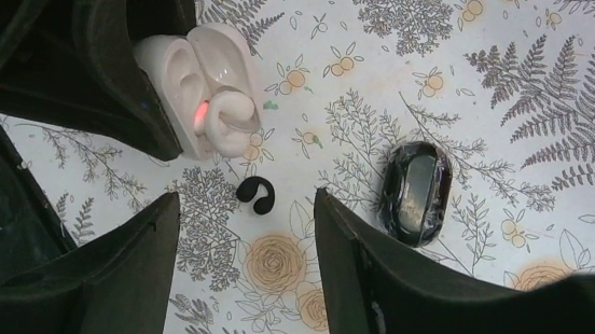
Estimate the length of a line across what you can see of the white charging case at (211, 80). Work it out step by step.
True size ≈ 3.9 cm
Opposite edges: (163, 105), (251, 60)
Apparent size = √((251 - 163)² + (105 - 60)²) = 99 px
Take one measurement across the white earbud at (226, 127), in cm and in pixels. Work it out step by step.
True size ≈ 2.6 cm
Opposite edges: (223, 156), (232, 92)
Apparent size = √((232 - 223)² + (156 - 92)²) = 65 px
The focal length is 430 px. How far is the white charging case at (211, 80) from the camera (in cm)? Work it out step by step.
Depth = focal length × true size / apparent size = 430 × 3.9 / 99 = 16.9 cm
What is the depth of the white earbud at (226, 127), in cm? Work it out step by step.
Depth = focal length × true size / apparent size = 430 × 2.6 / 65 = 17.2 cm
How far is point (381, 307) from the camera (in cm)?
7.3
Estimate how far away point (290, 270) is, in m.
0.284
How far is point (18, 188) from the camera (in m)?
0.315
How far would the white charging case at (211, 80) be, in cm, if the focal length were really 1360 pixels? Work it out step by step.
Depth = focal length × true size / apparent size = 1360 × 3.9 / 99 = 53.6 cm
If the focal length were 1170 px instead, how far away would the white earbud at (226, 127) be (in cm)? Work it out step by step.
Depth = focal length × true size / apparent size = 1170 × 2.6 / 65 = 46.8 cm
